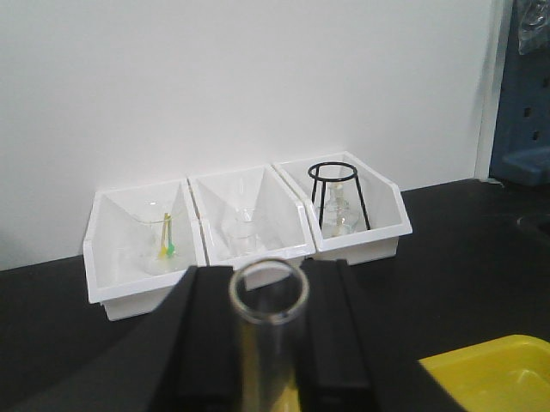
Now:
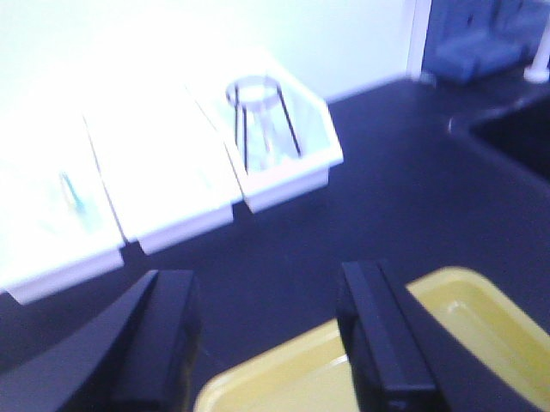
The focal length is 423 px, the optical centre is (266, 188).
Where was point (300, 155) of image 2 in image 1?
[369, 229]
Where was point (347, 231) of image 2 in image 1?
[414, 299]
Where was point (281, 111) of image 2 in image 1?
[356, 191]
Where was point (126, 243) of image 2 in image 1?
hidden
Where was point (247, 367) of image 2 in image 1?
hidden
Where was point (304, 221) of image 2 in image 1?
[372, 287]
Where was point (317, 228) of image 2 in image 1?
[384, 294]
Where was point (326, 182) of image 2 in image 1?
[394, 253]
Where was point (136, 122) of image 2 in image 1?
[227, 189]
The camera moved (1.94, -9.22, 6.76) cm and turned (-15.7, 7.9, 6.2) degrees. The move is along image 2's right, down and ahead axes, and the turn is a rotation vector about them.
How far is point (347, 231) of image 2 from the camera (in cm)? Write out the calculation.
In image 1: (414, 299)
Lens distortion: small
With the camera's turn undone = (414, 299) rotated by (15.7, -7.9, -6.2) degrees = (352, 166)
Parallax in y = 166 - 231 = -65 px
Pixels from centre = 166 - 188 = -22 px
Depth = (focal length × move down - pixels from centre × move ahead) / parallax = (423 × (-9.22) - (-22) × 6.76) / (-65) = (-3900.06 - (-148.72)) / (-65) = -3751.34 / (-65) = 57.7 cm
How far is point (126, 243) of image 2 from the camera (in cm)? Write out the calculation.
In image 1: hidden, so can't triangulate
Depth ≈ 59.4 cm
